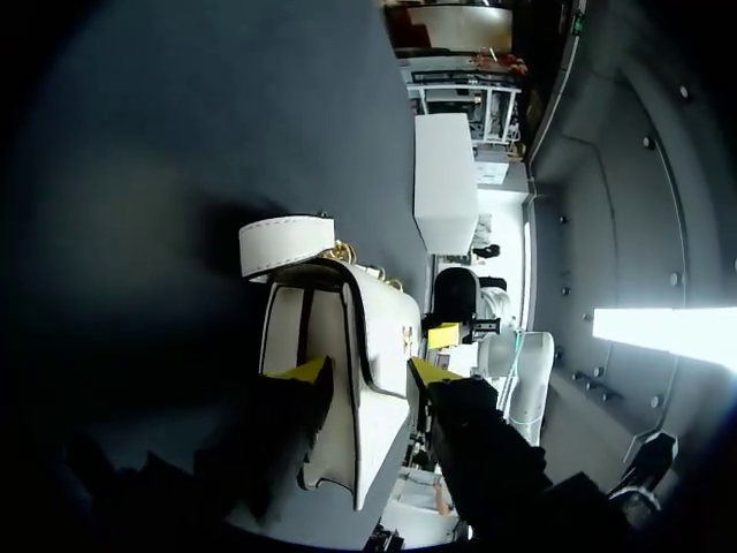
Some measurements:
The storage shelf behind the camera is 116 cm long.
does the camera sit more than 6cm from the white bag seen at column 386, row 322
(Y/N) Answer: Y
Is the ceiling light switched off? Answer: No, it's on.
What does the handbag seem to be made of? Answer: It seems to be made of leather or a leather-like material.
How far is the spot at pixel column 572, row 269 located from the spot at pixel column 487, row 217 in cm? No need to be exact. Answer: 243
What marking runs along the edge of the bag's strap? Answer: A line of stitching
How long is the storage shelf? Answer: The storage shelf is 116 cm long.
